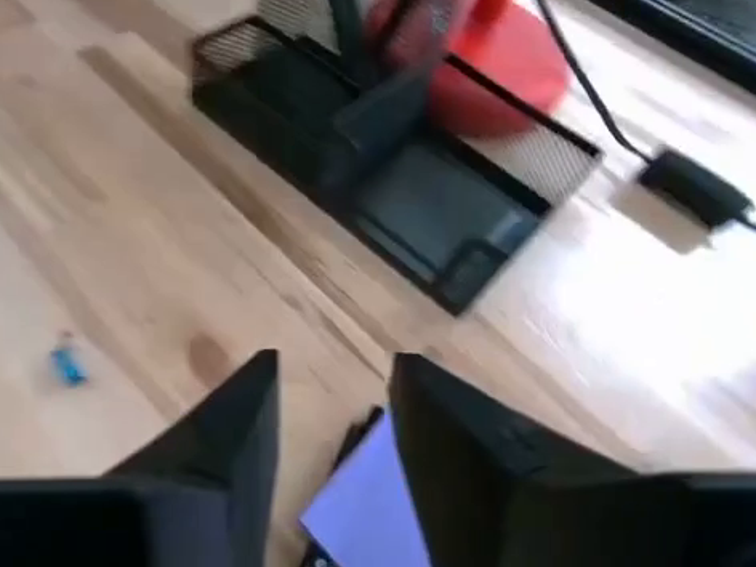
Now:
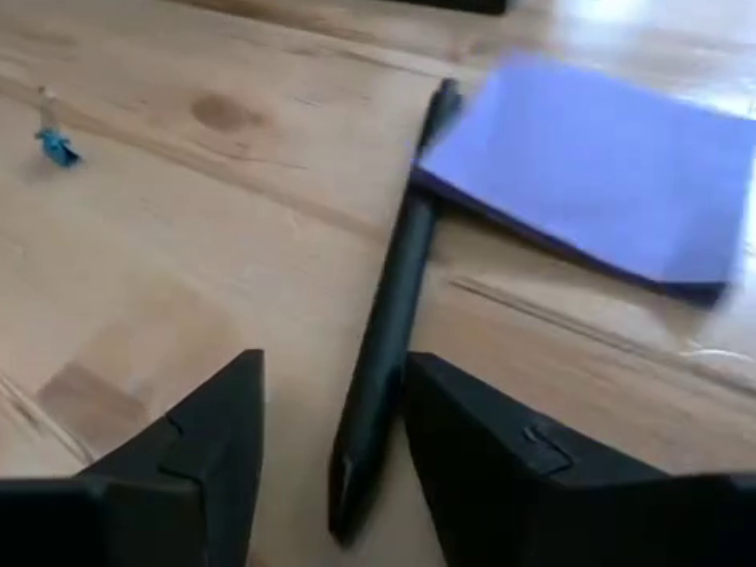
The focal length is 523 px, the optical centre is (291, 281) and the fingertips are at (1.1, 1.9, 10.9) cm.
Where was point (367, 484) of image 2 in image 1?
out of view
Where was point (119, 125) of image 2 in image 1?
[126, 345]
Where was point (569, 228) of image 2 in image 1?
out of view
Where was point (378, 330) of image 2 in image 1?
out of view
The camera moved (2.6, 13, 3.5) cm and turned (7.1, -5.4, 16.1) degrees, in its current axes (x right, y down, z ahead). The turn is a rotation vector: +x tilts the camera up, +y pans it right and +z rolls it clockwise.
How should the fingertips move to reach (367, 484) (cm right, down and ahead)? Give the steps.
In image 1: out of view, so can't triangulate
Depth by eye ≈ 9.8 cm
Right of the camera = (x − centre x) × depth / focal length = (367 − 291) × 9.8 / 523 = 1.4 cm
Down from the camera = (y − centre y) × depth / focal length = (484 − 281) × 9.8 / 523 = 3.8 cm
From the fingertips = (right, down, depth) − fingertips = (1.4, 3.8, 9.8) − (1.1, 1.9, 10.9) = (0.3, 1.9, -1.1) cm
Between the fingers? maybe
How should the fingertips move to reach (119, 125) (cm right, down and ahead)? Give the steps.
In image 1: (126, 345)
Lens distortion: small
Without the rotation = (126, 345) rotated by (-7.1, 5.4, -16.1) degrees = (208, 446)
Parallax in y = 446 − 125 = 321 px
Pixels from centre = 446 − 281 = 165 px
Depth = (focal length × move down − pixels from centre × move ahead) / parallax = (523 × 13 − 165 × 3.5) / 321 = (6799 − 577.5) / 321 = 6221.5 / 321 = 19.4 cm
Right of the camera = (x − centre x) × depth / focal length = (119 − 291) × 19.4 / 523 = -6.4 cm
Down from the camera = (y − centre y) × depth / focal length = (125 − 281) × 19.4 / 523 = -5.8 cm
From the fingertips = (right, down, depth) − fingertips = (-6.4, -5.8, 19.4) − (1.1, 1.9, 10.9) = (-7.5, -7.7, 8.5) cm
Between the fingers? no
